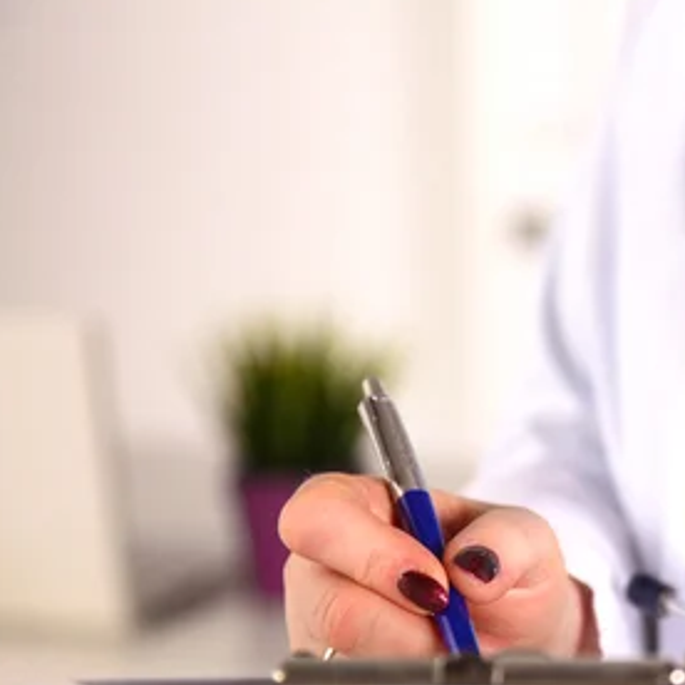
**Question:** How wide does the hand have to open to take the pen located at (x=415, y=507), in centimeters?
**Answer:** 1.0 centimeters

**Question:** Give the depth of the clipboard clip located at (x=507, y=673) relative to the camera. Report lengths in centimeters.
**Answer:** 60.4 centimeters

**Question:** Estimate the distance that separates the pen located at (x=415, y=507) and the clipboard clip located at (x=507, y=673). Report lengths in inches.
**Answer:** 6.1 inches

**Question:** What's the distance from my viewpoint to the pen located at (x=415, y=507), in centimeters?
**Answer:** 75.0 centimeters

